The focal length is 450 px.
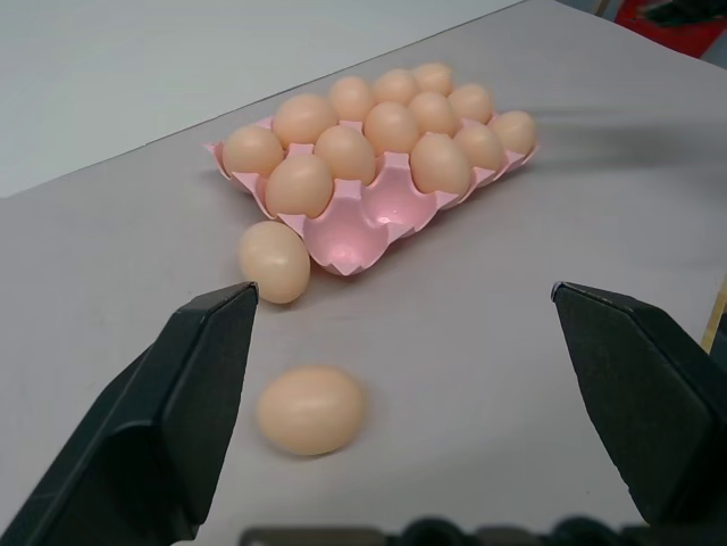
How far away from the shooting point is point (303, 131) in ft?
0.985

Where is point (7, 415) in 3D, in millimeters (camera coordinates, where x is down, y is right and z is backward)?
(62, -157, -193)

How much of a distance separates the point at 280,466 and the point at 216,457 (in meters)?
0.131

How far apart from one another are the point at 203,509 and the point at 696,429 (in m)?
0.074

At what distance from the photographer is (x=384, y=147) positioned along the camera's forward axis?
0.311 meters

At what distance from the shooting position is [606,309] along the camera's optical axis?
0.271 feet

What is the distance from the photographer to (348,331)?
9.77 inches

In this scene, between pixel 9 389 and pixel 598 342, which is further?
pixel 9 389

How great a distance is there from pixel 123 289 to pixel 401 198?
0.178 m

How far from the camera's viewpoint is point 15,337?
21.7cm

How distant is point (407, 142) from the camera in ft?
1.027

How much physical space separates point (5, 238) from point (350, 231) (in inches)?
7.90

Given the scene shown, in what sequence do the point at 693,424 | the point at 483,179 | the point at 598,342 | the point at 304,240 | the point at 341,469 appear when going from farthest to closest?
the point at 483,179 → the point at 304,240 → the point at 341,469 → the point at 598,342 → the point at 693,424

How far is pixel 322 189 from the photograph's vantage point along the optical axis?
27.0cm

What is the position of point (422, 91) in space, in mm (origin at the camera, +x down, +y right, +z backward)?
(-152, 47, -369)

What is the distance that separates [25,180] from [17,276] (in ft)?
0.280

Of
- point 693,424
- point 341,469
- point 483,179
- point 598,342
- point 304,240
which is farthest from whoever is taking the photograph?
point 483,179

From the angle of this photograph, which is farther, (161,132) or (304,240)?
(161,132)

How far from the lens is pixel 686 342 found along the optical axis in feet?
0.228

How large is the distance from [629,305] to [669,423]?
22 mm

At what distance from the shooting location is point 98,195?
287mm

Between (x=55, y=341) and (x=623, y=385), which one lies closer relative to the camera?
(x=623, y=385)

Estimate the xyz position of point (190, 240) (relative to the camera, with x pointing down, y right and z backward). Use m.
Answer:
(-0.021, -0.107, -0.274)
